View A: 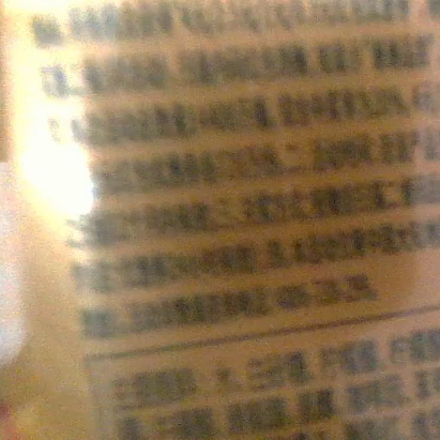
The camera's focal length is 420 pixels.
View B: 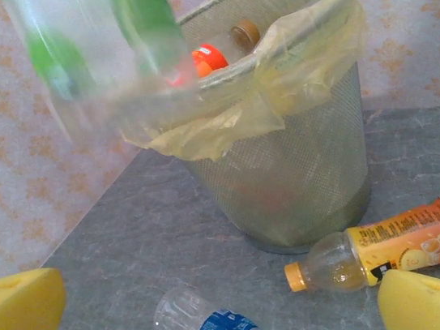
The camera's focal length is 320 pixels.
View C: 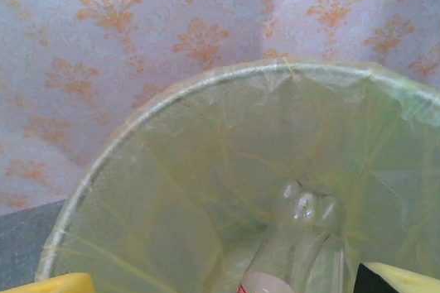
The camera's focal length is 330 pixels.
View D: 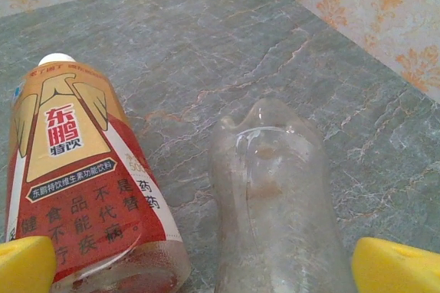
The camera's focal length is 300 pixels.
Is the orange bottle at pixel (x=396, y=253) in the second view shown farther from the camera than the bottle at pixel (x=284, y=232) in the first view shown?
Yes.
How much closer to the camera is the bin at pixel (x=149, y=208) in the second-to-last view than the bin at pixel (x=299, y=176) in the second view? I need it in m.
0.067 metres.
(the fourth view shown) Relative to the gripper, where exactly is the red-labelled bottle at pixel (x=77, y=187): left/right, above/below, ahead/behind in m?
Left 0.051 metres, up 0.003 metres, forward 0.030 metres.
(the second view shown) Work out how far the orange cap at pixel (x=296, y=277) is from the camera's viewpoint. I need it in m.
0.350 metres.
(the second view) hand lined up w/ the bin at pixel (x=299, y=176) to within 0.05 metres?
No.
